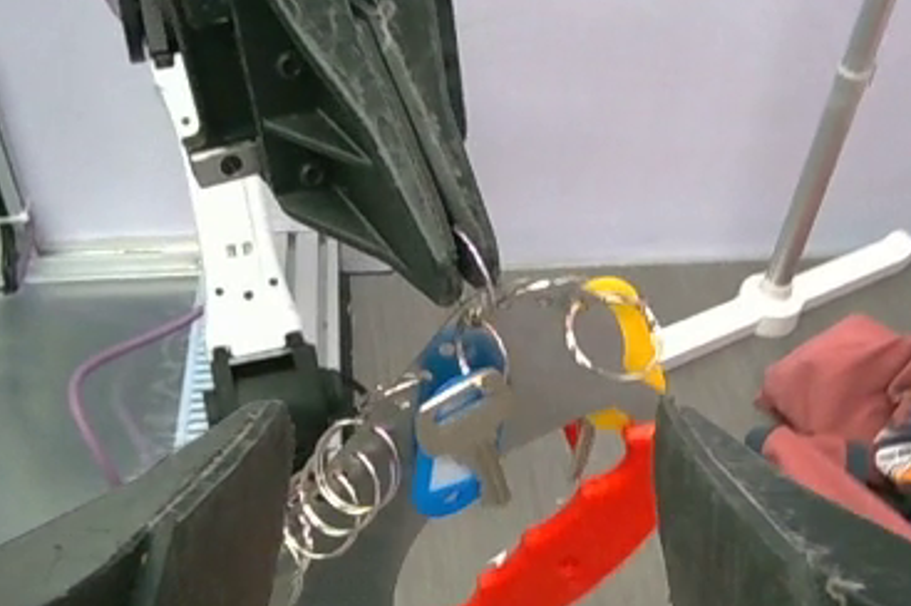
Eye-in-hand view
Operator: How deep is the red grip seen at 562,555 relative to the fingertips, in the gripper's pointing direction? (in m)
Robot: 0.025m
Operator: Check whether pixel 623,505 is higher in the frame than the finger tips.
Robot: no
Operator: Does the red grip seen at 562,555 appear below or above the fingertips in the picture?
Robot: below
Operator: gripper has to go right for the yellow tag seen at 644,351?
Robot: yes
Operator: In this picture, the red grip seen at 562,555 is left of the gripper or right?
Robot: right
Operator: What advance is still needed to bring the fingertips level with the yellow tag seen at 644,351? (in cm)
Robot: 5.6cm
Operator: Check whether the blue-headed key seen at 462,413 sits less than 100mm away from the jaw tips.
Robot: yes
